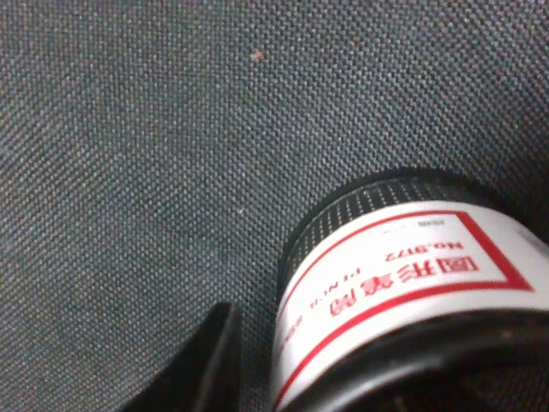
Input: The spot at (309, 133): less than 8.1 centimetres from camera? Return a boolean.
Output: false
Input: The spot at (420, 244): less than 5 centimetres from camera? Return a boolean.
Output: false
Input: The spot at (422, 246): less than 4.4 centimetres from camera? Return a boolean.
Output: false
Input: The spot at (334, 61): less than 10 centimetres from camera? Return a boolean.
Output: false
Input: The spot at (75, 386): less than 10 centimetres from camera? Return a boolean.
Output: false
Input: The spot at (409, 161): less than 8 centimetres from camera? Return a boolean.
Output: false
